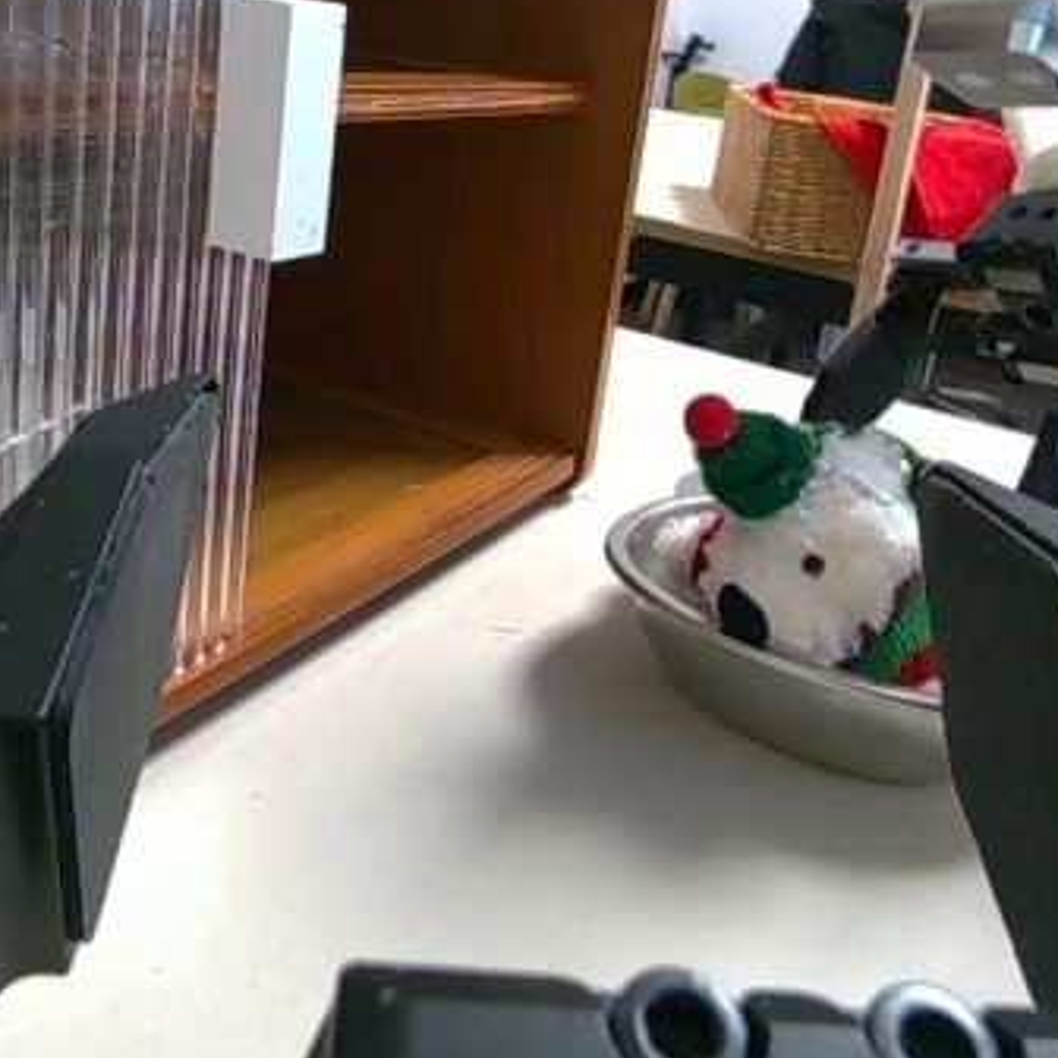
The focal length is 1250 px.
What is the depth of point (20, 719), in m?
0.068
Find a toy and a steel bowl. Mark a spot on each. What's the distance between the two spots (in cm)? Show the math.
Toy: at (807, 577), depth ~ 35.1 cm
Steel bowl: at (864, 728), depth ~ 34.7 cm
Offset across the image ~ 4.5 cm
Depth offset = 35.1 - 34.7 = 0.4 cm
Distance = sqrt(offset across the image**2 + depth offset**2) = sqrt(4.5**2 + 0.4**2) = 4.5 cm
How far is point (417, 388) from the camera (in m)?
0.544
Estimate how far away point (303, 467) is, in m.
0.481
